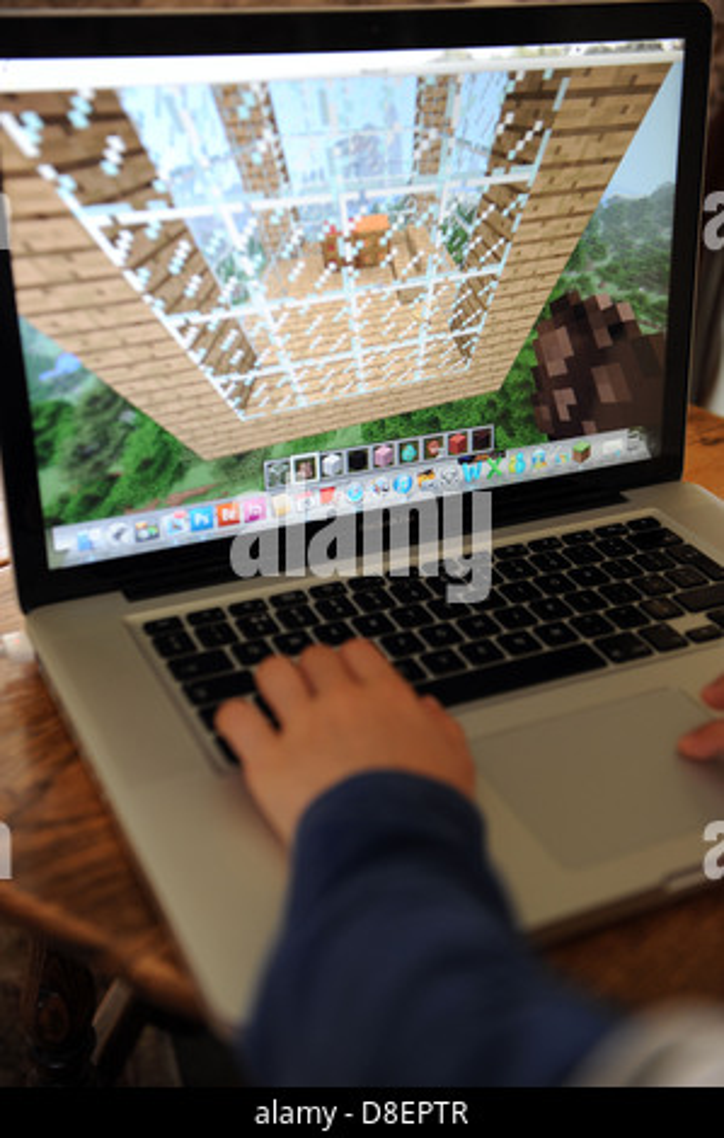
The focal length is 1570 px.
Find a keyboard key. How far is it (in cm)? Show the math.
Location: (514, 674)
Edges: (420, 693), (601, 657)
Apparent size = √((601 - 420)² + (693 - 657)²) = 185 px
Physical size ≈ 8.7 cm
Depth = focal length × physical size / apparent size = 1570 × 8.7 / 185 = 73.8 cm
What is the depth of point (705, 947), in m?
0.63
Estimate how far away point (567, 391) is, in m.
0.86
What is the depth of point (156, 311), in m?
0.73
